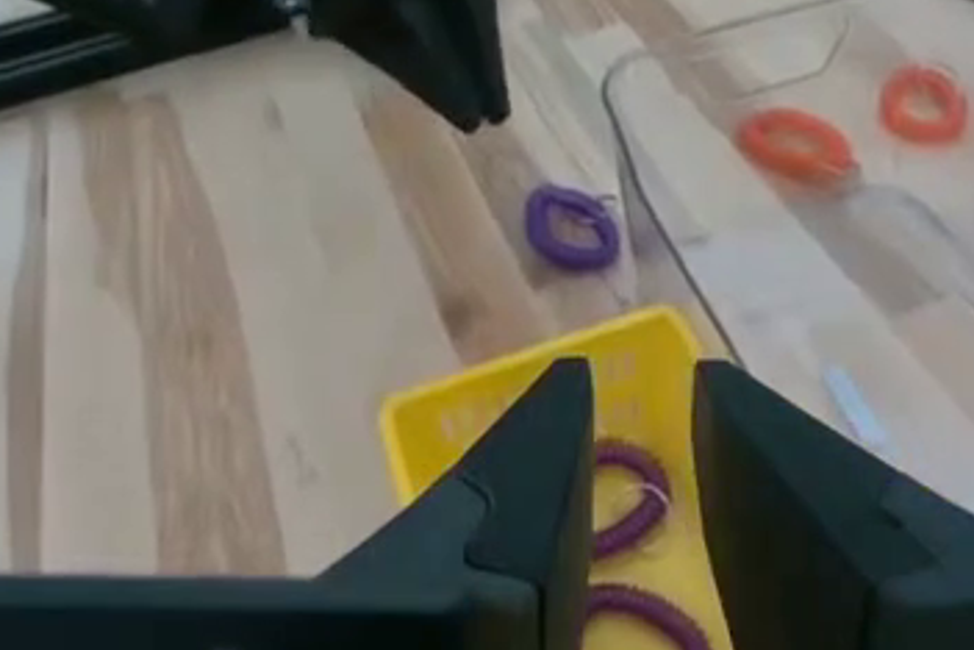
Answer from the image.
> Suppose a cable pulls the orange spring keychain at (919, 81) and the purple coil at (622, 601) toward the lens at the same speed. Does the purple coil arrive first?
Yes
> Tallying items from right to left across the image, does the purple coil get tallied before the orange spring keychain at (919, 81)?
No
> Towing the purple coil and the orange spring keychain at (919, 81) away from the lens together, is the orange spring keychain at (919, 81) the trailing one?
No
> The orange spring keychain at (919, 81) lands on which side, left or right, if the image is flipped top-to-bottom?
Right
